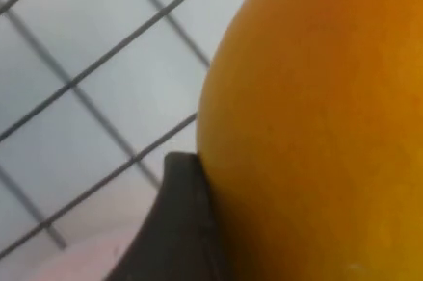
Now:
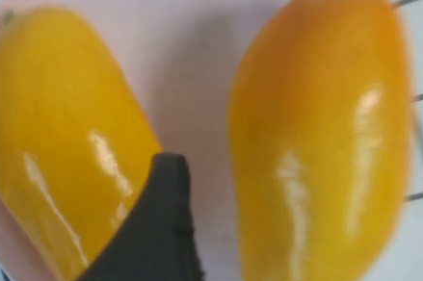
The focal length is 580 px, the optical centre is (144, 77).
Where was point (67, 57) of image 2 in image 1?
out of view
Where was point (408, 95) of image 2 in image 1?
out of view
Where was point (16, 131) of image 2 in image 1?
out of view
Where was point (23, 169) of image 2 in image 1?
out of view
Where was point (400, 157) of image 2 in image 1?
out of view
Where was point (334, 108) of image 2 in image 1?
out of view
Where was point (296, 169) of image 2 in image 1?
out of view
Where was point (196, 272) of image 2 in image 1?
on the gripper
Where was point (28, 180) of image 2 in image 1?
out of view
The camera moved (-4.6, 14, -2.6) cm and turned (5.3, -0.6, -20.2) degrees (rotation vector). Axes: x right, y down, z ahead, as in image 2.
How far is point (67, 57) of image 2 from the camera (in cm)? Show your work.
Match in image 1: out of view, so can't triangulate
Estimated depth ~ 21.2 cm
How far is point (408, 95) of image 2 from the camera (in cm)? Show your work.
Match in image 1: out of view, so can't triangulate
Estimated depth ~ 20.0 cm
